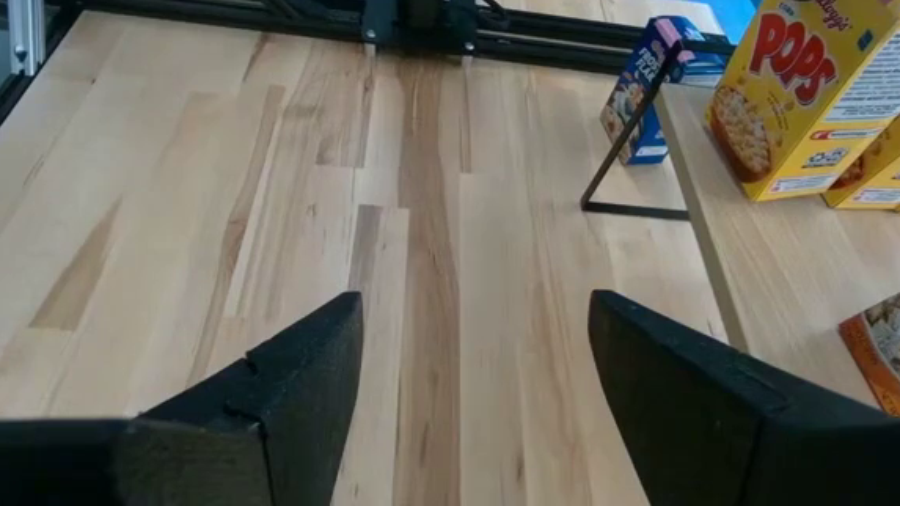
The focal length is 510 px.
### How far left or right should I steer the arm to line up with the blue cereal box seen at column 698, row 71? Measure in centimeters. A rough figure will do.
right: 21 centimeters

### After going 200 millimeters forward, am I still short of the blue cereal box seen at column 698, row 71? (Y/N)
Y

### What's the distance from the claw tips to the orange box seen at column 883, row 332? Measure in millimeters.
236 millimeters

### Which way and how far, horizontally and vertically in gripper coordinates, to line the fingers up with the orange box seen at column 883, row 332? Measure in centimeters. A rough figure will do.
right: 20 centimeters, down: 7 centimeters

